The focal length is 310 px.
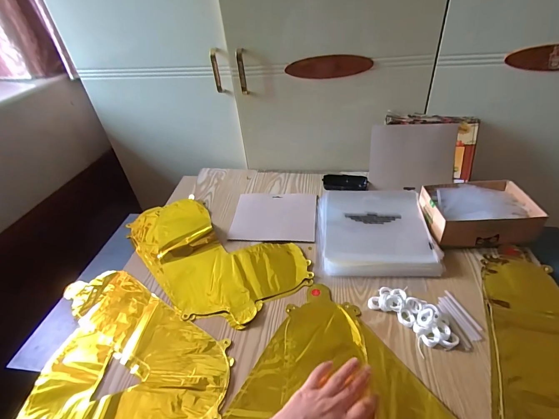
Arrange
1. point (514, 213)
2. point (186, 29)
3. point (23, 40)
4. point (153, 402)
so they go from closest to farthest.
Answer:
point (153, 402) → point (514, 213) → point (23, 40) → point (186, 29)

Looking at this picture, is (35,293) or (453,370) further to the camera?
(35,293)

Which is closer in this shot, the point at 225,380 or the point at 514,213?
the point at 225,380

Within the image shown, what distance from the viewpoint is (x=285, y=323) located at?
0.518 m

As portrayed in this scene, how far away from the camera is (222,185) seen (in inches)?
34.16

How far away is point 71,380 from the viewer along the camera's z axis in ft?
1.585

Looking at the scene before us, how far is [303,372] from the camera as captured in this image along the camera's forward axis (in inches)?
17.82

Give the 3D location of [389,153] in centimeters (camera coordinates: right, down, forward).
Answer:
(27.1, -13.7, 76.1)

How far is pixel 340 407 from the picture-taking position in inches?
15.05

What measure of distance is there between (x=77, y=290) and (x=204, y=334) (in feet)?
1.048

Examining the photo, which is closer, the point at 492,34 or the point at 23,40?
the point at 492,34

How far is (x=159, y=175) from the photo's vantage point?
1240 millimetres

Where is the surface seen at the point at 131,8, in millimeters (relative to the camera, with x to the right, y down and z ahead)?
(-550, -750, 1150)

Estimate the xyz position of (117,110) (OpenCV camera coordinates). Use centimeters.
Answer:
(-56.5, -34.6, 107.5)

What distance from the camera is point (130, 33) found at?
117.9 cm

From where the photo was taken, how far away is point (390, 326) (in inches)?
19.63

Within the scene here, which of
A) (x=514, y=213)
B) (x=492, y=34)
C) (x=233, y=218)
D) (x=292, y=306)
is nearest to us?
(x=292, y=306)

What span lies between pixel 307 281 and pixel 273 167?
0.437 metres

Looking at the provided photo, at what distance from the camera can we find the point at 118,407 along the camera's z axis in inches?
17.07

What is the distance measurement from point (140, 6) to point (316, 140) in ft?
2.965

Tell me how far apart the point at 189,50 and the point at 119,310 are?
1184mm

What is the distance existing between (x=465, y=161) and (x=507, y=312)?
14.98 inches

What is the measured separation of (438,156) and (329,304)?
0.470m
